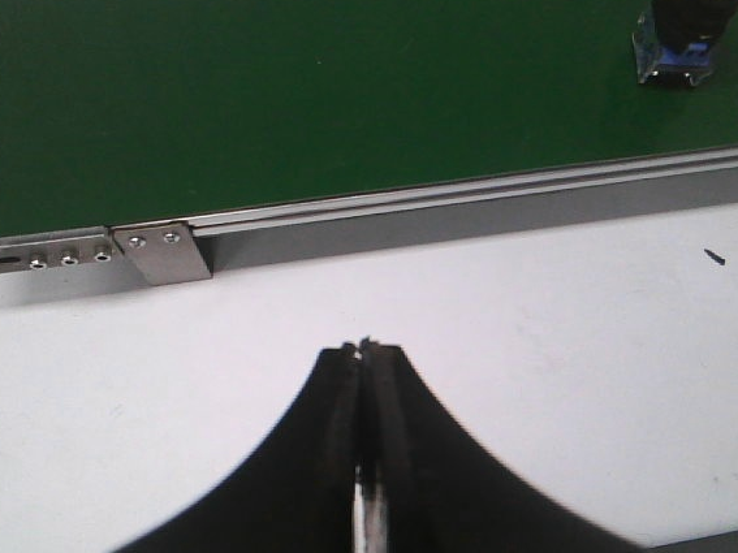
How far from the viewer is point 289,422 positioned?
0.309 ft

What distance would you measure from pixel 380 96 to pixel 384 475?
263mm

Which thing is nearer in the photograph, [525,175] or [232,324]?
[525,175]

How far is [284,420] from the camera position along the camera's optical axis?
3.73 inches

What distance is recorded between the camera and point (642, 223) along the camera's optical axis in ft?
1.246

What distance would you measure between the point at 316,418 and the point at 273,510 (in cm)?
2.7

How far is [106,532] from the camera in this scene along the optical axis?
307 millimetres

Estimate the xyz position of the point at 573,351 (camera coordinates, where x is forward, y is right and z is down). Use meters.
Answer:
(0.349, 0.110, 0.040)

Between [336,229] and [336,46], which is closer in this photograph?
[336,46]

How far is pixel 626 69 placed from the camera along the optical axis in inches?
13.02

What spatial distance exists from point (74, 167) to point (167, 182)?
45mm

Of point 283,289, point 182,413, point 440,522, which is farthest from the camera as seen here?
point 283,289

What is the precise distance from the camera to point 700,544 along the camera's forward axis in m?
0.313

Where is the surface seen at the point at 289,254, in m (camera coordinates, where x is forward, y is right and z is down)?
(0.364, -0.045, -0.013)

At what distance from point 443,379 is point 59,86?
0.247m

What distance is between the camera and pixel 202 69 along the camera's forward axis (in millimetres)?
323

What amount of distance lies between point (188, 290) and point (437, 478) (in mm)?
298

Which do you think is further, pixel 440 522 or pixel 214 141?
pixel 214 141

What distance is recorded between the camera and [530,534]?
6.2 centimetres

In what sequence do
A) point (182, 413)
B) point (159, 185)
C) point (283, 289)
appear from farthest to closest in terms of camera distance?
point (283, 289), point (182, 413), point (159, 185)

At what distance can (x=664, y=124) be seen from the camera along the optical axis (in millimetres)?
319

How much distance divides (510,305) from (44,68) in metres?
0.275

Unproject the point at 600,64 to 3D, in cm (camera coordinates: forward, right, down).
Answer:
(33.2, 12.1, -11.1)
